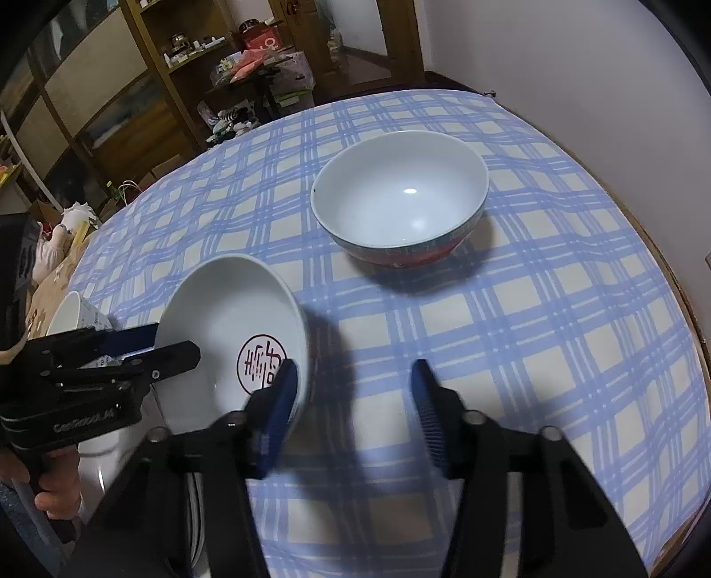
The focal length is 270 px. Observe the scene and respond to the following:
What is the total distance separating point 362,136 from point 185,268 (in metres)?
0.241

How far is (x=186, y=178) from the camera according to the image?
1.193 feet

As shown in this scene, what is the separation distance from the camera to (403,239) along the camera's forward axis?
0.628ft

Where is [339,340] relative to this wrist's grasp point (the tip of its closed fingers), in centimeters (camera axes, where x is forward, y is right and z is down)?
(3.2, -1.0, -1.0)

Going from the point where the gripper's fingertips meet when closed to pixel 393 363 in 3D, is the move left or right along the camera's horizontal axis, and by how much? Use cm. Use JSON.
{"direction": "right", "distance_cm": 2.0}

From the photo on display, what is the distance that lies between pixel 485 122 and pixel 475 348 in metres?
0.309

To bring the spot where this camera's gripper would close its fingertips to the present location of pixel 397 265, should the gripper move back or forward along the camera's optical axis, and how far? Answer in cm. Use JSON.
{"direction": "forward", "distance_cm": 2.1}

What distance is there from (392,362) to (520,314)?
8.4 centimetres

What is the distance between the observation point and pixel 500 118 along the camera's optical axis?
0.288 meters

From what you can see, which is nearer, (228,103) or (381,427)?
(381,427)

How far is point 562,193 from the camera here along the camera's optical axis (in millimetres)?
196

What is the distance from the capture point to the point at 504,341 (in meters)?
0.139

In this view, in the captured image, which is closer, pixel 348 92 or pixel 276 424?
pixel 276 424

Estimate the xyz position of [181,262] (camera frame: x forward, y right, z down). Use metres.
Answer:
(0.239, -0.177, -0.033)

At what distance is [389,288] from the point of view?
0.570 ft

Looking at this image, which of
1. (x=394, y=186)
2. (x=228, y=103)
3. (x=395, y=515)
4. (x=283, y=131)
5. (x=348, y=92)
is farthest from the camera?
(x=348, y=92)

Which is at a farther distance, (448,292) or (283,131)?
(283,131)

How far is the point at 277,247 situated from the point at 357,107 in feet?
0.934

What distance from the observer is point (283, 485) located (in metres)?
0.127

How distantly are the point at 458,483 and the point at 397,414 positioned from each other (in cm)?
5.1

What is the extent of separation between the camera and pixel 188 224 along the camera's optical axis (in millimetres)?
279

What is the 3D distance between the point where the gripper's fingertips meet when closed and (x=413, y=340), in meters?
0.042

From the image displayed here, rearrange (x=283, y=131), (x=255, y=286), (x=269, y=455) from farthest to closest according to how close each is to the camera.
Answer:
(x=283, y=131), (x=255, y=286), (x=269, y=455)

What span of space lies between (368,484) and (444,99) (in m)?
0.470

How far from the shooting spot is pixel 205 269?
143 mm

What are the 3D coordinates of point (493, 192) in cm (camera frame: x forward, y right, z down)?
(20.0, 11.8, -8.7)

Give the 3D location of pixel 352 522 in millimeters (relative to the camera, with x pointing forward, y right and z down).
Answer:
(108, -1, 120)
